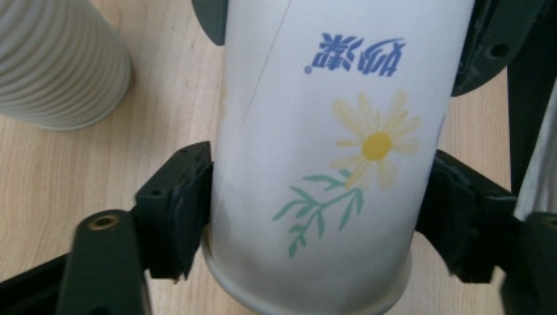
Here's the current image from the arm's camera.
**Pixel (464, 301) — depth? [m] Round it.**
About 0.16 metres.

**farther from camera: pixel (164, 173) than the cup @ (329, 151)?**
yes

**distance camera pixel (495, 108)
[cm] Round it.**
It's about 19 centimetres away.

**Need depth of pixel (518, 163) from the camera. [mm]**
Pixel (518, 163) sits about 191 millimetres away.

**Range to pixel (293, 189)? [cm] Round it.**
I'd say 6 centimetres.

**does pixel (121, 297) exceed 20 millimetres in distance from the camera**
yes

